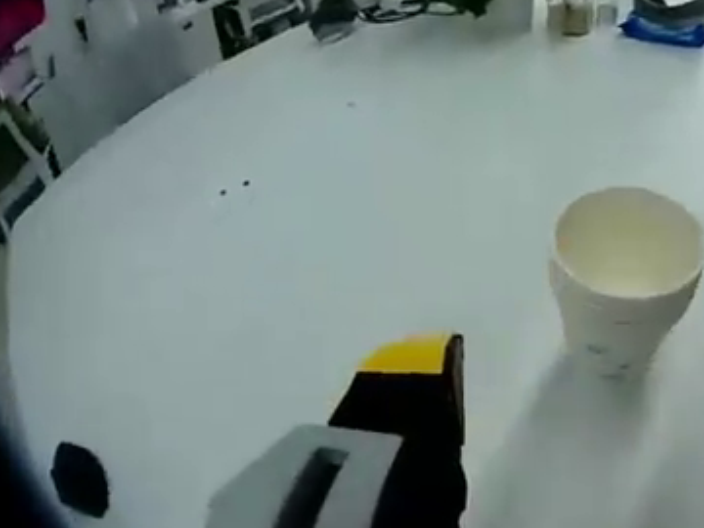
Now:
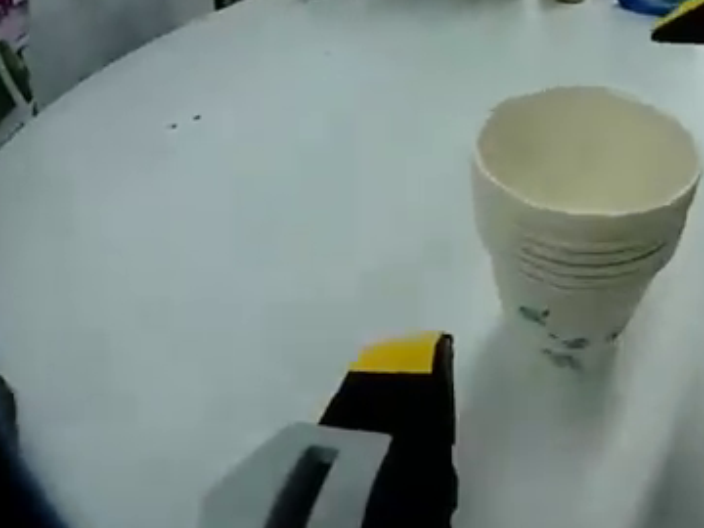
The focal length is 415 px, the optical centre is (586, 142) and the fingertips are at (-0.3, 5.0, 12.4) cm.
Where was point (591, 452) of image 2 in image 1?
[624, 459]
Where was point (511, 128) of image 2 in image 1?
[571, 229]
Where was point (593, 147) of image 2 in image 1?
[628, 231]
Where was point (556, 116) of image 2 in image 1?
[601, 214]
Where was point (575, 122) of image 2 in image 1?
[619, 217]
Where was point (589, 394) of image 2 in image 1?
[626, 407]
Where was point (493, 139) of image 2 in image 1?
[560, 240]
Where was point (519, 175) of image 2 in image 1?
[580, 259]
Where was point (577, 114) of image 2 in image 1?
[620, 211]
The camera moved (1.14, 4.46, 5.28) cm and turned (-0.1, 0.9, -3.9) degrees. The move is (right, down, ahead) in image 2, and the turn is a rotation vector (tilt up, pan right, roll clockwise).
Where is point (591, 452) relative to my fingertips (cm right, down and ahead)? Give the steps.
Same point in image 1: (624, 459)
Lens distortion: too large to triangulate
Depth by eye ≈ 13.7 cm
Right of the camera ≈ 0.2 cm
Down from the camera ≈ 12.9 cm
Offset = (right, down, depth) - fingertips = (0.2, 12.9, 13.7) - (-0.3, 5.0, 12.4) = (0.5, 7.9, 1.3) cm
Between the fingers? no
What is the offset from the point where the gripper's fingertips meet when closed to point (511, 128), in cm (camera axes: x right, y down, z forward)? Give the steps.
Same point in image 1: (571, 229)
Lens distortion: small
Corrected for the turn = (571, 229) rotated by (0.1, -0.9, 3.9) degrees = (559, 227)
Shift in y = 227 - 128 = 99 px
Pixels from centre = 227 - 142 = 85 px
Depth = (focal length · move down - pixels from centre · move ahead) / shift = (415 · 4.46 - 85 · 5.28) / 99 = (1850.9 - 448.8) / 99 = 1402.1 / 99 = 14.2 cm
Right of the camera = (x - centre x) · depth / focal length = (511 - 586) · 14.2 / 415 = -2.6 cm
Down from the camera = (y - centre y) · depth / focal length = (128 - 142) · 14.2 / 415 = -0.5 cm
Offset = (right, down, depth) - fingertips = (-2.6, -0.5, 14.2) - (-0.3, 5.0, 12.4) = (-2.3, -5.5, 1.8) cm
Between the fingers? no
